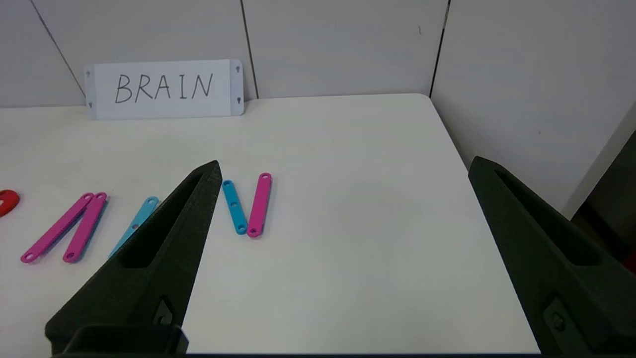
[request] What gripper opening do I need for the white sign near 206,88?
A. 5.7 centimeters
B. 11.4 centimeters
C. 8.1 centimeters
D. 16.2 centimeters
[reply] B
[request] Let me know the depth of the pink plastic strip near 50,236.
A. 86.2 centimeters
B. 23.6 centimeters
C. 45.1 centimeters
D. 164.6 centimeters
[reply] C
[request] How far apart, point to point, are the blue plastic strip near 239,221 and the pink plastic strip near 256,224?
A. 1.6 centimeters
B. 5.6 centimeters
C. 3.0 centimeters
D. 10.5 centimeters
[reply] C
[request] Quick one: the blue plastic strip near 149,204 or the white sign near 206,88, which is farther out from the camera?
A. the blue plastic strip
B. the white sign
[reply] B
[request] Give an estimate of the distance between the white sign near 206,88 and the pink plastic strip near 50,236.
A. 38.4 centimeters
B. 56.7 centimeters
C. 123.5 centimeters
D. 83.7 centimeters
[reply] A
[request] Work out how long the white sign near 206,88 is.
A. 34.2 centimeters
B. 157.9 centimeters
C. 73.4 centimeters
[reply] A
